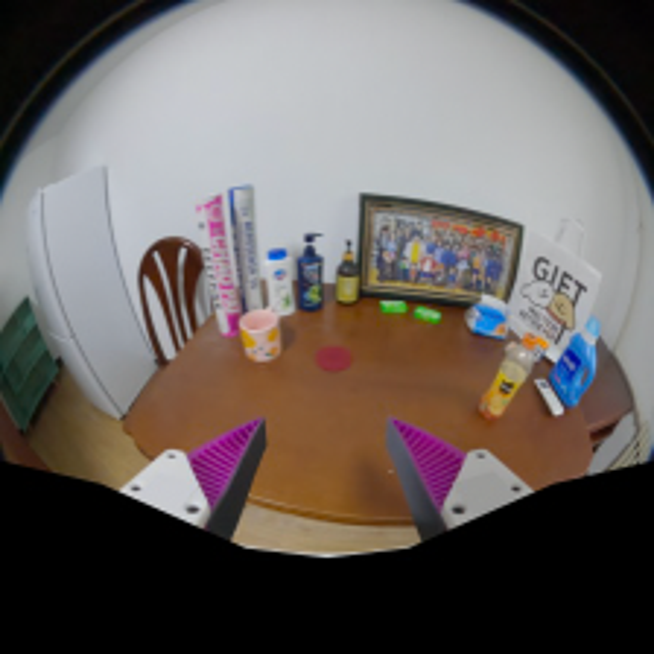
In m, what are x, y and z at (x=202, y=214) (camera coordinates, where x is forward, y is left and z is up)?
(0.483, 0.282, 0.249)

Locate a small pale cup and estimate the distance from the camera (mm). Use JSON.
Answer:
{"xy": [261, 337], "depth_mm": 563}

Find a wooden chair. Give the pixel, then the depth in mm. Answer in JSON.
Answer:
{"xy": [170, 287], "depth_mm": 893}

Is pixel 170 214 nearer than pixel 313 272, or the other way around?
pixel 313 272

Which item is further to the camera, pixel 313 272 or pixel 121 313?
pixel 121 313

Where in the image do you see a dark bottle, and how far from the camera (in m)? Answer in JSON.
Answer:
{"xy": [310, 275], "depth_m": 0.729}

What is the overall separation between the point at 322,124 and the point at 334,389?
2.655 feet

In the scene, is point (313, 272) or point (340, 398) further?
point (313, 272)

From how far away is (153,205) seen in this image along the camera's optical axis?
33.60 inches

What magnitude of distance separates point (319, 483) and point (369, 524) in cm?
11.4

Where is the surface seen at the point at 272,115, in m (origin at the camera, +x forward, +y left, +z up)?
(0.628, 0.191, 0.721)

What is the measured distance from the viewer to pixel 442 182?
70.4 cm

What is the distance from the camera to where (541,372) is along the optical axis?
545mm

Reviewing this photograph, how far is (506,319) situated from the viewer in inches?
26.07

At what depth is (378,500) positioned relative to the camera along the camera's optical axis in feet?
1.103

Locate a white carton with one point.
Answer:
(559, 293)

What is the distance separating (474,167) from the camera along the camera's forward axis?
25.25 inches

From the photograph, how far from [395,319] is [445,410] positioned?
35.1 cm

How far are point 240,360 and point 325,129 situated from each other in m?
0.762

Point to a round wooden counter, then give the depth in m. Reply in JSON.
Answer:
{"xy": [337, 424], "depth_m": 0.470}

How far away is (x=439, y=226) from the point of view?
747 millimetres

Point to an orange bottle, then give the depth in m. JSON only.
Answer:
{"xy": [509, 383], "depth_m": 0.397}

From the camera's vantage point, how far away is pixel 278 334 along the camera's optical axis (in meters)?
0.611
